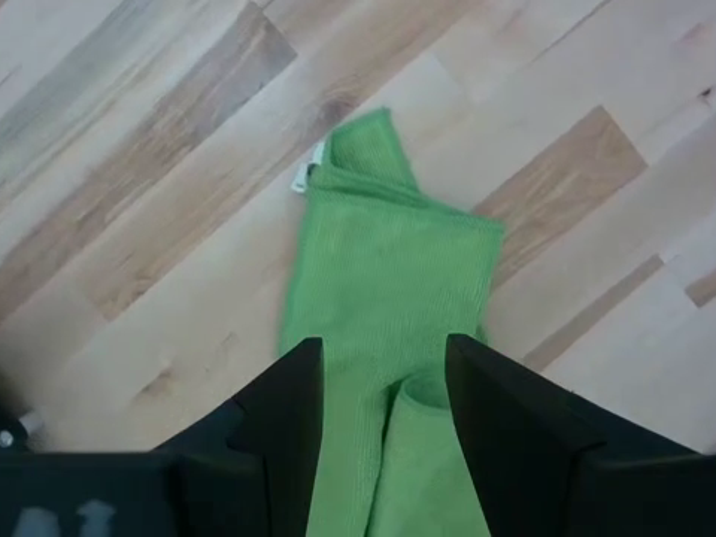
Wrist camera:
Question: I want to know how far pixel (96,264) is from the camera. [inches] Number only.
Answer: 11.2

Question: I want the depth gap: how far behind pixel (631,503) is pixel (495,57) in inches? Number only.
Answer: 8.9

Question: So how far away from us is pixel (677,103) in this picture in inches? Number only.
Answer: 11.1

